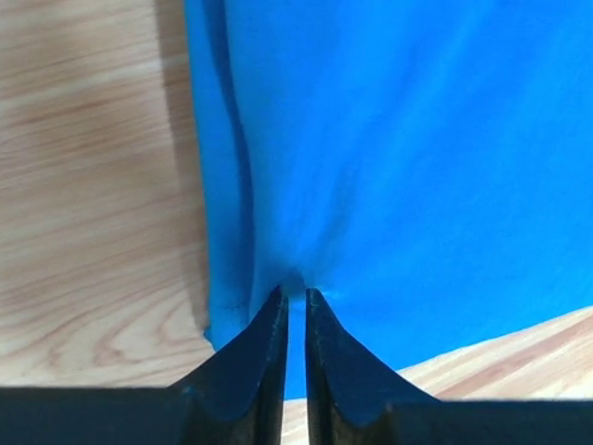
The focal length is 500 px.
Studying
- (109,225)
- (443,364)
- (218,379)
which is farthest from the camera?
(443,364)

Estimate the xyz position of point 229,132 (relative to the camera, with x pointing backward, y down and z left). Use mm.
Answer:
(-125, -23, 17)

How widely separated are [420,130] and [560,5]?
0.174ft

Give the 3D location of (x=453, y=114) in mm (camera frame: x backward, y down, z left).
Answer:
(-141, -31, -45)

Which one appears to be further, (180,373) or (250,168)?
(180,373)

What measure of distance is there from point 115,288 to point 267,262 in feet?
0.148

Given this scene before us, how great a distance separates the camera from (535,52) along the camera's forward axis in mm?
142

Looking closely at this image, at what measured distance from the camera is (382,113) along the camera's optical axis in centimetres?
13.3

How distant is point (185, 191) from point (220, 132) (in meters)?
0.022

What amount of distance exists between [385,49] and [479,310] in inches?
4.08

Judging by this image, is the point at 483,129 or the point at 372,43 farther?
the point at 483,129

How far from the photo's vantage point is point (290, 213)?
0.136 meters

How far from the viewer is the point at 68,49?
0.363ft

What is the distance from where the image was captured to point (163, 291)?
0.493ft

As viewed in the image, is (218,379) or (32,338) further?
(32,338)

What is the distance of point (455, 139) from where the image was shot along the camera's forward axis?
146 mm

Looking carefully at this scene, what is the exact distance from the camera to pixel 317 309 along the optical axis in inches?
4.85

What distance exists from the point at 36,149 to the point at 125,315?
56mm

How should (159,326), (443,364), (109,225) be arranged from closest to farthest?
(109,225) < (159,326) < (443,364)

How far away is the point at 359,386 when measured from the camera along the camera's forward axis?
7.8 centimetres

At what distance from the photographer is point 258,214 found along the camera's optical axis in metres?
0.134

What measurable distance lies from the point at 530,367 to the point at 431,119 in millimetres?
183

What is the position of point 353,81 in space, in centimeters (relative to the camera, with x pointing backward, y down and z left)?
(-12.5, -3.6, -1.4)
